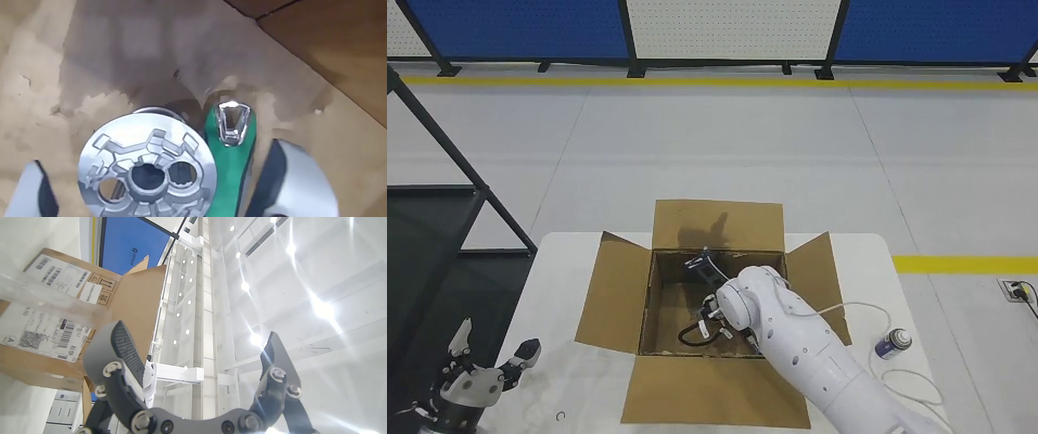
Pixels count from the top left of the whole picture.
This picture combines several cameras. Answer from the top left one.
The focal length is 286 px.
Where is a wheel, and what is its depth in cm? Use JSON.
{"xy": [147, 184], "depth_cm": 11.6}
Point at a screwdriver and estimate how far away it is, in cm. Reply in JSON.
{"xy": [231, 190], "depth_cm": 15.3}
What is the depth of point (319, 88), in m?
0.155
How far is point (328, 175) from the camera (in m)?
0.172
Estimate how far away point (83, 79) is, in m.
0.162
